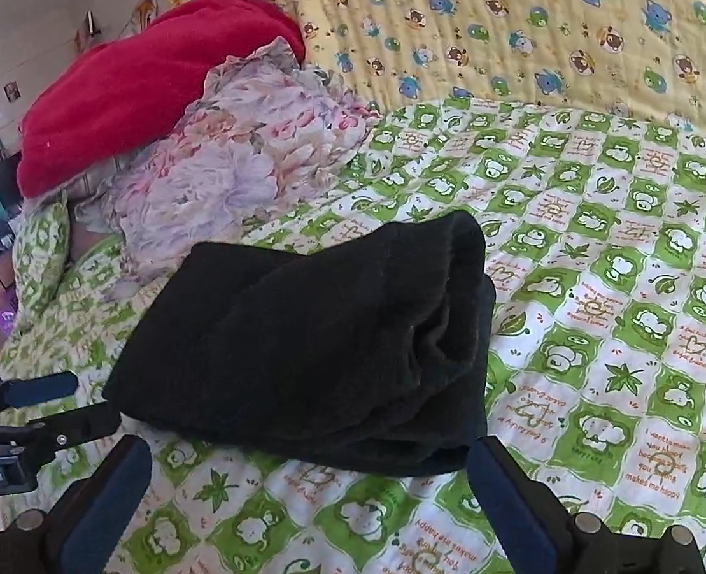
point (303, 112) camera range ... 52.1 centimetres
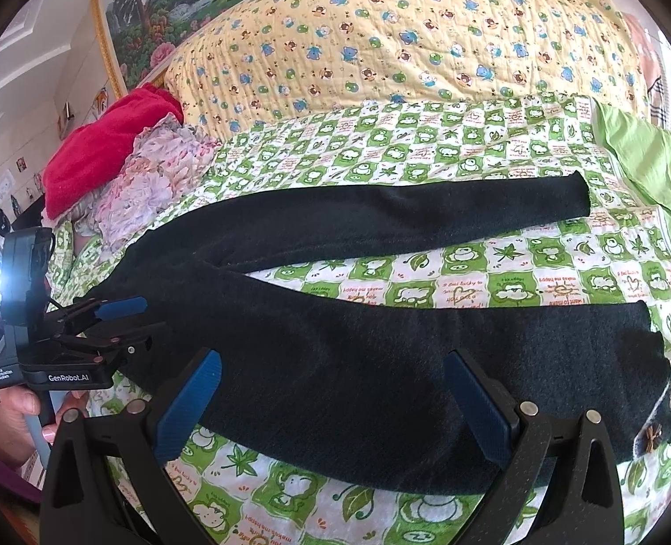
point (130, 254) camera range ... 38.7 centimetres
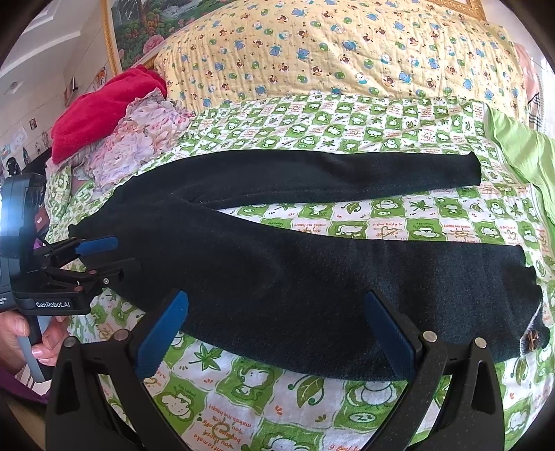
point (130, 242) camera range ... 25.5 centimetres
